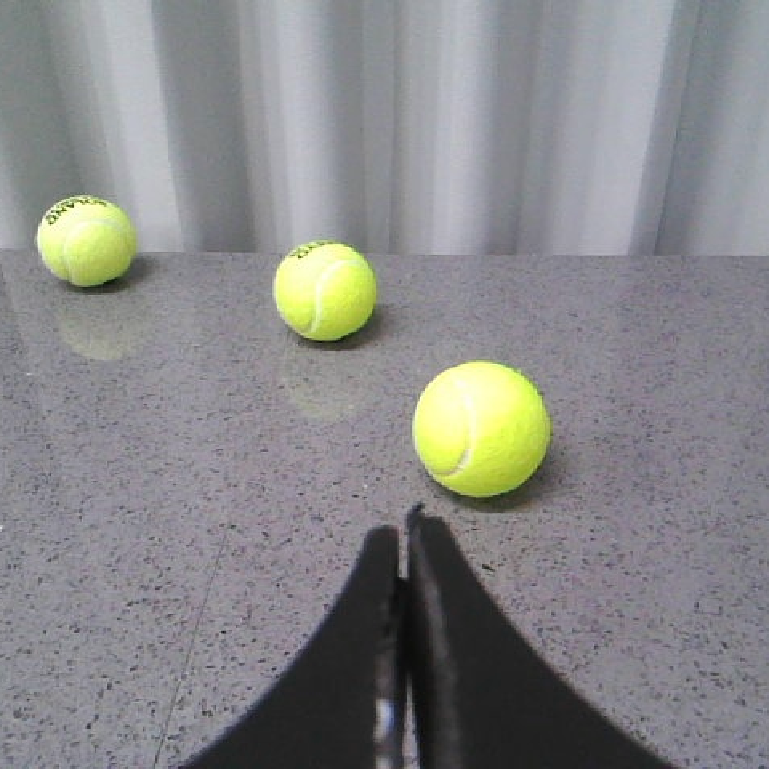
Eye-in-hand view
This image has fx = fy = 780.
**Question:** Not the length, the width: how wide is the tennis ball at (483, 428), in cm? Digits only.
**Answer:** 6.5

